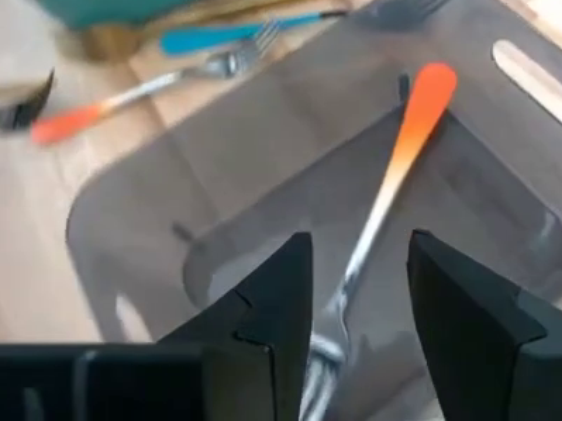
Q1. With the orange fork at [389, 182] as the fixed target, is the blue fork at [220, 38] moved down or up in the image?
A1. down

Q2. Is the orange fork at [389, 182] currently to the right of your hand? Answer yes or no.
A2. yes

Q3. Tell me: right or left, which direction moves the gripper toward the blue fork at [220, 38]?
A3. left

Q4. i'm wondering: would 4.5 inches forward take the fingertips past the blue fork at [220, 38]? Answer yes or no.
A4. no

